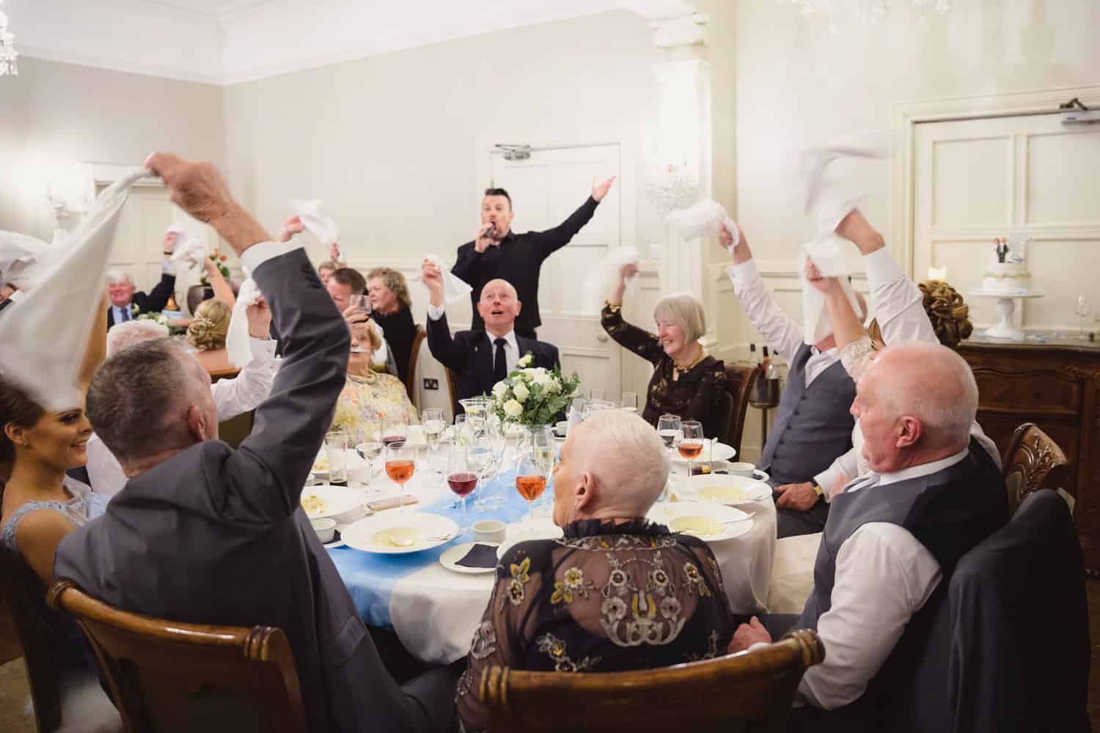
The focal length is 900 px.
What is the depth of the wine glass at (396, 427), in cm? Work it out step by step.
Opposite edges: (389, 413), (389, 446)
True size ~ 9.3 cm
Apparent size = 446 - 413 = 33 px
Distance = focal length * true size / apparent size = 900 * 9.3 / 33 = 253.6 cm
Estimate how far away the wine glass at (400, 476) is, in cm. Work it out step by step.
Opposite edges: (406, 442), (401, 508)
True size ~ 16.7 cm
Apparent size = sqrt((406 - 401)**2 + (508 - 442)**2) = 66 px
Distance = focal length * true size / apparent size = 900 * 16.7 / 66 = 227.7 cm
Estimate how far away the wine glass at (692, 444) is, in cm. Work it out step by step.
Opposite edges: (699, 423), (689, 474)
True size ~ 15.0 cm
Apparent size = sqrt((699 - 689)**2 + (474 - 423)**2) = 52 px
Distance = focal length * true size / apparent size = 900 * 15.0 / 52 = 259.6 cm
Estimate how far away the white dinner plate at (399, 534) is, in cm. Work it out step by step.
Opposite edges: (341, 531), (458, 531)
True size ~ 27.5 cm
Apparent size = 458 - 341 = 117 px
Distance = focal length * true size / apparent size = 900 * 27.5 / 117 = 211.5 cm
